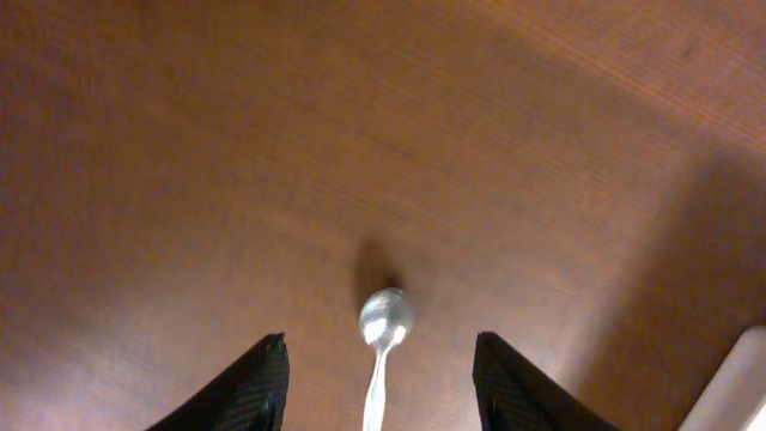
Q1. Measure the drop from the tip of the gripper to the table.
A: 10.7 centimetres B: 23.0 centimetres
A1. A

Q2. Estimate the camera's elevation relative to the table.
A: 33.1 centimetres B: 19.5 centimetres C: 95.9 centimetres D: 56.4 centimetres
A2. B

